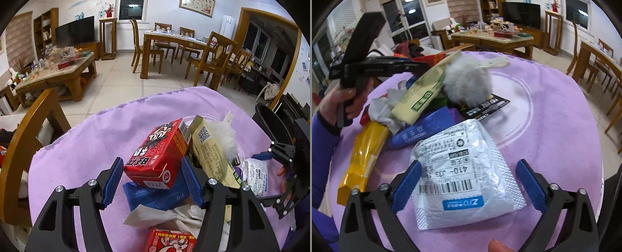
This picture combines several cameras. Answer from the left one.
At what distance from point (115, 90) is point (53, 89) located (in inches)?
39.95

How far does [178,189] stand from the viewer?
0.112 meters

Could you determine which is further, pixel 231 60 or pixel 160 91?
pixel 231 60

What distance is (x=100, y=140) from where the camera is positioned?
0.559ft

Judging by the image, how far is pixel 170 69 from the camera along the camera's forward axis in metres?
2.203

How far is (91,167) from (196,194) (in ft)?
0.456

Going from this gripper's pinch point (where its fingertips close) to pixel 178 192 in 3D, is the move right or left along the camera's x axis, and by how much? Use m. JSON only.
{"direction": "right", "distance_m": 0.027}

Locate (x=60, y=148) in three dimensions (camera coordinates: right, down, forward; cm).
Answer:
(-14.6, 3.0, 14.8)

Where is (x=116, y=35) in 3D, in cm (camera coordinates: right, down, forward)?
(-89.4, -235.1, 218.0)

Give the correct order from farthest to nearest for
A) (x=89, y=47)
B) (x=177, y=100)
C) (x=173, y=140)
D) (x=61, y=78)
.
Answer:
(x=89, y=47) → (x=61, y=78) → (x=177, y=100) → (x=173, y=140)

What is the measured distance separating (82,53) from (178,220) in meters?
2.005

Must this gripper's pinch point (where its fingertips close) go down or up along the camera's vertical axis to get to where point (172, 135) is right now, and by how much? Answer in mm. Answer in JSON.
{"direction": "up", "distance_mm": 29}

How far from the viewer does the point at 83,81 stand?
1395 millimetres

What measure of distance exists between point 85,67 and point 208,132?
171.2 cm

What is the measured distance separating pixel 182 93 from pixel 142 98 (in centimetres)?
9.4

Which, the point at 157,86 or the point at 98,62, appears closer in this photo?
the point at 157,86

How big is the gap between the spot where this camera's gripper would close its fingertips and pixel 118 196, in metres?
0.065

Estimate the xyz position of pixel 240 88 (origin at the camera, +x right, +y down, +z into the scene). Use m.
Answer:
(2.191, -1.035, 2.264)

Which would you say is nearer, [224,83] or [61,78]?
[61,78]

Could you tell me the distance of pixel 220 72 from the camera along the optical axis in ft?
4.873

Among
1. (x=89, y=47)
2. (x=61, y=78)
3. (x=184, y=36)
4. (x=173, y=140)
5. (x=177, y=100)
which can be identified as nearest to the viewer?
(x=173, y=140)

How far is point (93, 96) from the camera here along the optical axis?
54.39 inches

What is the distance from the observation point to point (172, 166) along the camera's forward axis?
0.104m

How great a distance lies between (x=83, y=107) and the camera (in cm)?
123.3

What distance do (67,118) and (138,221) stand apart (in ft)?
4.588

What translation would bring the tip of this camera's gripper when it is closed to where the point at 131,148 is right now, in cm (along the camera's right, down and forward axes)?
(-3.1, -0.7, 4.3)

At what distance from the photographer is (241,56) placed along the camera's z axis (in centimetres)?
176.4
